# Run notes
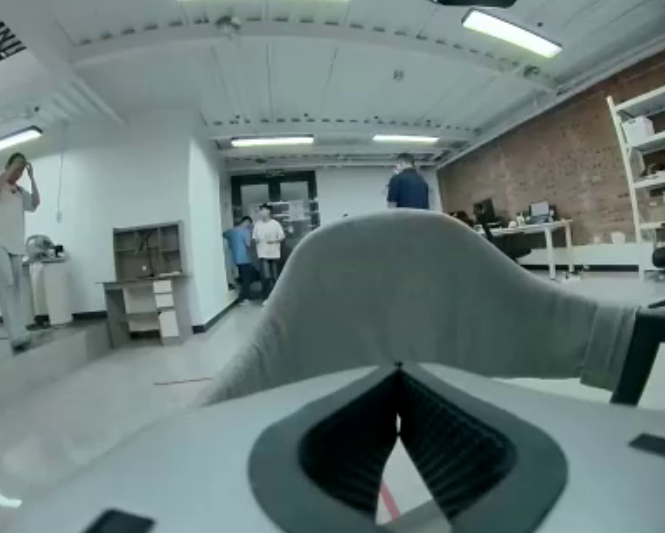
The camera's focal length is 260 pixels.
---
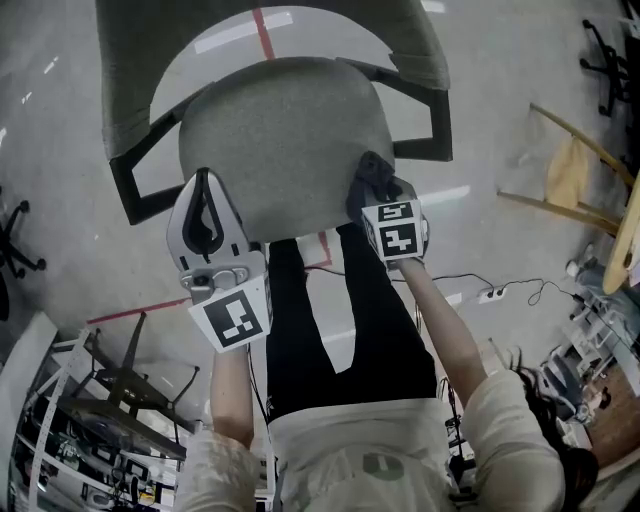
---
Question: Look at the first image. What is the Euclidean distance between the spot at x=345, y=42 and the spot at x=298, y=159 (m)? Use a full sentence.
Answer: The spot at x=345, y=42 and the spot at x=298, y=159 sit about 2.71 m from each other.

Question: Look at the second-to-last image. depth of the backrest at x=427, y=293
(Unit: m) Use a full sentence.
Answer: Relative to the camera, the backrest at x=427, y=293 sits at a depth of 0.34 m.

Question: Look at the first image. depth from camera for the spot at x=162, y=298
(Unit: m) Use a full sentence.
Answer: The camera depth at the spot at x=162, y=298 is 2.53 m.

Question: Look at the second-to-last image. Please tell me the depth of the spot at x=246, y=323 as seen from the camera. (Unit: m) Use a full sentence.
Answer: The estimated depth of the spot at x=246, y=323 from the camera is 3.25 m.

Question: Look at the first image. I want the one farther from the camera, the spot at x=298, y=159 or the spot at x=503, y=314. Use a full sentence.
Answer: When the spot at x=298, y=159 and the spot at x=503, y=314 are compared by camera distance, the farther is the spot at x=298, y=159.

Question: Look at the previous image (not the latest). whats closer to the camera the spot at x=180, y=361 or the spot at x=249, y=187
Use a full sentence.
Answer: Out of the spot at x=180, y=361 and the spot at x=249, y=187, closest to the camera is the spot at x=180, y=361.

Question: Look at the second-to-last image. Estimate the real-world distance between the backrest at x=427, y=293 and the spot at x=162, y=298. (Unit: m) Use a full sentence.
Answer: Going straight from the backrest at x=427, y=293 to the spot at x=162, y=298 covers 2.88 m.

